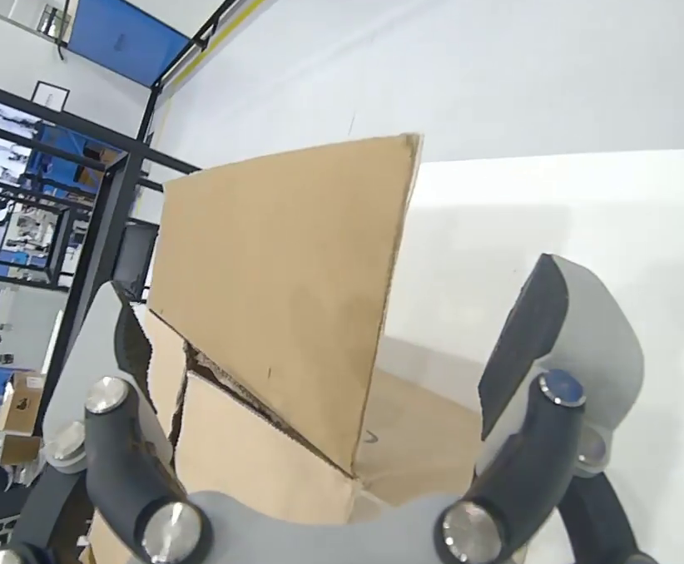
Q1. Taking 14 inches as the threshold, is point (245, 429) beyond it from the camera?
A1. No.

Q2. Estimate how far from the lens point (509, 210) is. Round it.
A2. About 11 inches.

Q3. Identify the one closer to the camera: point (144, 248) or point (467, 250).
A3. Point (467, 250).

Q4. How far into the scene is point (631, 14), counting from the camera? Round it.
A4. About 31 inches.

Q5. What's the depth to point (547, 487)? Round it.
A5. About 3 inches.

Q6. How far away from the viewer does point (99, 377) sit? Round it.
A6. About 3 inches.

